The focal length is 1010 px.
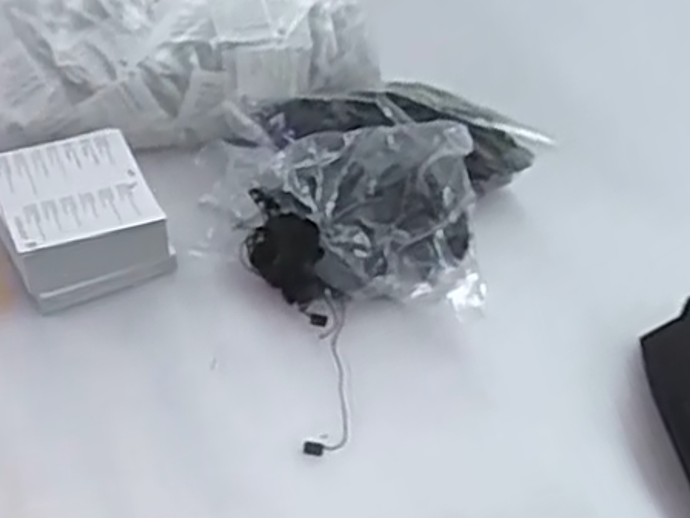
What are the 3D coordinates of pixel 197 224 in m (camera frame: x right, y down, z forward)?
(-0.094, -0.022, 0.641)

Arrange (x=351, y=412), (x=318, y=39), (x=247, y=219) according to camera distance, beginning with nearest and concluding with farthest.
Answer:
(x=351, y=412) < (x=247, y=219) < (x=318, y=39)

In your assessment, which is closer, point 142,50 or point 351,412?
point 351,412

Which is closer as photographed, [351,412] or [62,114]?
[351,412]

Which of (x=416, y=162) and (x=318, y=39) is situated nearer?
(x=416, y=162)

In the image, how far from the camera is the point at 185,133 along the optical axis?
2.259 feet

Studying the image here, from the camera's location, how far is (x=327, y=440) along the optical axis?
538 mm

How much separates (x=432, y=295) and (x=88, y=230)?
0.200 meters

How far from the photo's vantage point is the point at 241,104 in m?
0.682

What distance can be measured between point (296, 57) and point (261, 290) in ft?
0.580

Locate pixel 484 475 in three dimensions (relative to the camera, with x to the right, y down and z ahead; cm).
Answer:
(7.2, 11.4, 54.1)

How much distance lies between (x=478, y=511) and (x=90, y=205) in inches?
11.10

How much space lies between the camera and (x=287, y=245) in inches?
23.26

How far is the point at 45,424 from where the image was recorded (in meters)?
0.522

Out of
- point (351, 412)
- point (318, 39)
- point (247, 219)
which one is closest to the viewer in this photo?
point (351, 412)

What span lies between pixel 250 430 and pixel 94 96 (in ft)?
0.835

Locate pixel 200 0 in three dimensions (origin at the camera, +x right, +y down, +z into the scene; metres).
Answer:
(-0.099, -0.176, 0.693)

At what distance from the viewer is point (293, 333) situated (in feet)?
1.945

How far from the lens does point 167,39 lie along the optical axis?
0.668 m

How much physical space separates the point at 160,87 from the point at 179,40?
0.112ft

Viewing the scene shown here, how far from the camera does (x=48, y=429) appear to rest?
52.0 cm

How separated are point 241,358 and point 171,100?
0.195 meters

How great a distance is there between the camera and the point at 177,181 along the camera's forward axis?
0.676 m
